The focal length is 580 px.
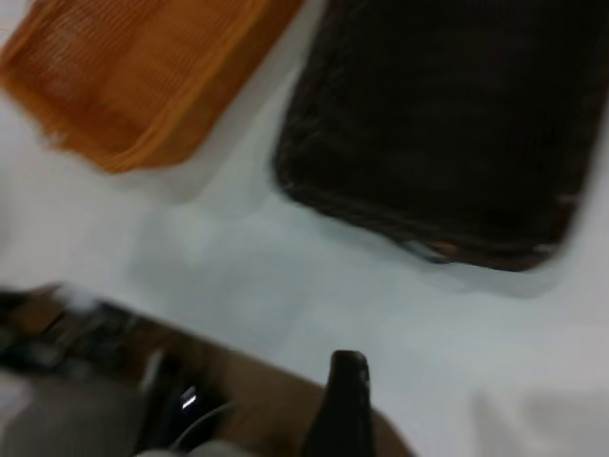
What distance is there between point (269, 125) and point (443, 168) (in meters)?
0.165

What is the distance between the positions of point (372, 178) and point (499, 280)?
5.05 inches

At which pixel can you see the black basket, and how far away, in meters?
(447, 125), 0.476 meters

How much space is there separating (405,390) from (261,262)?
0.159 m

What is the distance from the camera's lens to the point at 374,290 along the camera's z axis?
46.2cm

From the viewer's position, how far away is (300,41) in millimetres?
542

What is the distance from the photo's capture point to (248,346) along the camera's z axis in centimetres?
48.5

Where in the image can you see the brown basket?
(144,67)

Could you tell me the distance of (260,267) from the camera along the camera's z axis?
0.498 metres

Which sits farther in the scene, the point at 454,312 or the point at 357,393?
the point at 454,312

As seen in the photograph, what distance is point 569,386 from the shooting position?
1.315 feet

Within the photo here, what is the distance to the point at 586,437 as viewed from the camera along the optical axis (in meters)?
0.390

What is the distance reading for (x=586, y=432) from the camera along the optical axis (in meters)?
0.390

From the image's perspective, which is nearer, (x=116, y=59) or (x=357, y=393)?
(x=357, y=393)

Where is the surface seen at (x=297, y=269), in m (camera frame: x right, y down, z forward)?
(-0.002, 0.031, 0.487)

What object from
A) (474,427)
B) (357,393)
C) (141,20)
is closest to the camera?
(357,393)

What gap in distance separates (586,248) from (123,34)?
1.568 feet

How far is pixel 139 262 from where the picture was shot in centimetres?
53.7

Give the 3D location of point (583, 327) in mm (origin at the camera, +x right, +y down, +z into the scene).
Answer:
(198, 65, 407)
